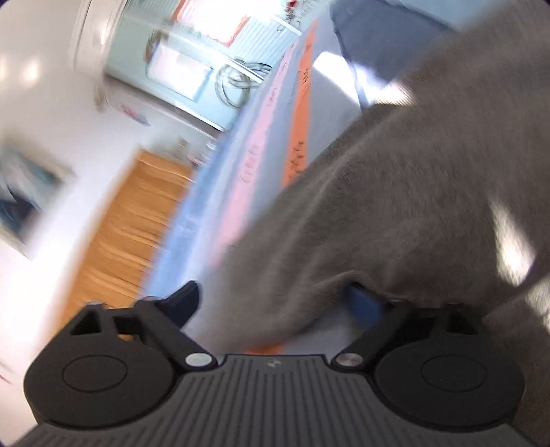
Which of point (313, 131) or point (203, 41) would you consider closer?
point (313, 131)

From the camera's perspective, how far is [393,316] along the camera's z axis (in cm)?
7.9

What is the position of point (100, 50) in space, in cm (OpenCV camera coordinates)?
(-189.4, -187.5, 178.4)

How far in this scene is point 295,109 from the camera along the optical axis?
50.2 centimetres

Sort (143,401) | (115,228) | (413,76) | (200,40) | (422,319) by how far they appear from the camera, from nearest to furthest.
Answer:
(143,401), (422,319), (413,76), (115,228), (200,40)

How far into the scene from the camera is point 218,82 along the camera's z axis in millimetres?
2177

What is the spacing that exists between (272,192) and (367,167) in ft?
0.756

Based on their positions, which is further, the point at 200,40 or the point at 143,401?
the point at 200,40

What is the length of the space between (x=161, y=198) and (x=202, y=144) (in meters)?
0.988

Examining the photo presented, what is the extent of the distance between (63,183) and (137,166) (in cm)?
64.1

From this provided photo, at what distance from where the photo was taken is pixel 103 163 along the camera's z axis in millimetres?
1697

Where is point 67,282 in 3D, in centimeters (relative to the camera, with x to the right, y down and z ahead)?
(-124.9, 34.7, 113.1)

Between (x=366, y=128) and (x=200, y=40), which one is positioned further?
(x=200, y=40)

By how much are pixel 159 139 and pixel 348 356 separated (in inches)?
98.76

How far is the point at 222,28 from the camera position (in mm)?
1735

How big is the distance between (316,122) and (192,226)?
68.2 centimetres

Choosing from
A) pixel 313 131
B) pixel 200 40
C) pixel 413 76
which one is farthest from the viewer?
pixel 200 40

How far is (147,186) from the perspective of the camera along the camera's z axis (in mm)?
1699

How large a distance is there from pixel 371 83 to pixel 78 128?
2380 millimetres

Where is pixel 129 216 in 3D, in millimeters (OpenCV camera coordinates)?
(-989, -55, 1535)

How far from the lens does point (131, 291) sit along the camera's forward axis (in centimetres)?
131.9

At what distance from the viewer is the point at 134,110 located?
2.056m

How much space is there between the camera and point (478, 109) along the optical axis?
0.355 ft
